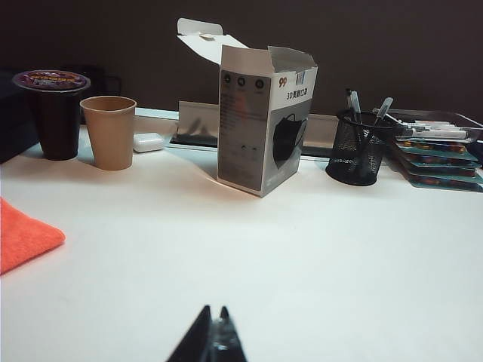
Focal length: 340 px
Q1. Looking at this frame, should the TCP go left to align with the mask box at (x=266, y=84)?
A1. no

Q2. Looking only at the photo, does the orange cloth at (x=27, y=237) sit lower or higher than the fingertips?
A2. higher

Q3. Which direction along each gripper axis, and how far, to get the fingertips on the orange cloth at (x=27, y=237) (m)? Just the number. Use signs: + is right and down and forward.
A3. (-0.212, 0.135, 0.206)

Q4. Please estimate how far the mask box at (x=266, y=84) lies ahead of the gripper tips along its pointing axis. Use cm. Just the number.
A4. 35.4

